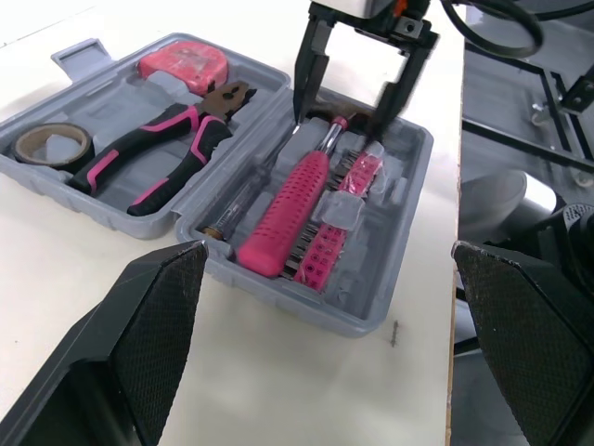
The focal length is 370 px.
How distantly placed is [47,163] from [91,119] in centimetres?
5.1

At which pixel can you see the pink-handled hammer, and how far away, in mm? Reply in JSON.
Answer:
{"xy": [287, 199], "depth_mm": 224}

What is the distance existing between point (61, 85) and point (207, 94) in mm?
112

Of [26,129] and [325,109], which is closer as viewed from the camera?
[26,129]

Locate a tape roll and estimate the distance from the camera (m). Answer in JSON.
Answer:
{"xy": [51, 145], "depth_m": 0.223}

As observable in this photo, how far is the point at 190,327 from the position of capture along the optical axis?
8.8 cm

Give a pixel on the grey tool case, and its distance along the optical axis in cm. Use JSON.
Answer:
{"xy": [277, 295], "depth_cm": 17.9}

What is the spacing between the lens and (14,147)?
214mm

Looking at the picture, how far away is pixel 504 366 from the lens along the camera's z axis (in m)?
0.079

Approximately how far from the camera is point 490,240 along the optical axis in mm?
401

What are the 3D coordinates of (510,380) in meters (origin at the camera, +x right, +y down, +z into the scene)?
(0.045, 0.034, 0.077)

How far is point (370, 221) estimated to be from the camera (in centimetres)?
23.4

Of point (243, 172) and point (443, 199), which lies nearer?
point (243, 172)

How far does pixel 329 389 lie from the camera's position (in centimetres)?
17.2

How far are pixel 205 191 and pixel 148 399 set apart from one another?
0.523ft

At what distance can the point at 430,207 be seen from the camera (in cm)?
27.1

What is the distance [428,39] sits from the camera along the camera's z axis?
8.48 inches

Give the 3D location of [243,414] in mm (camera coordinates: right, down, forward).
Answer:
(-24, 84, 158)

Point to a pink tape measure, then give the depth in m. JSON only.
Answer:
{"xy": [186, 60], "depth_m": 0.296}

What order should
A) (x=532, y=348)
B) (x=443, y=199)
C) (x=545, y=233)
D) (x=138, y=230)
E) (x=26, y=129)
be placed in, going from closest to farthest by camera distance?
(x=532, y=348) < (x=138, y=230) < (x=26, y=129) < (x=443, y=199) < (x=545, y=233)

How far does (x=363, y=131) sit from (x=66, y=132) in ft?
0.687
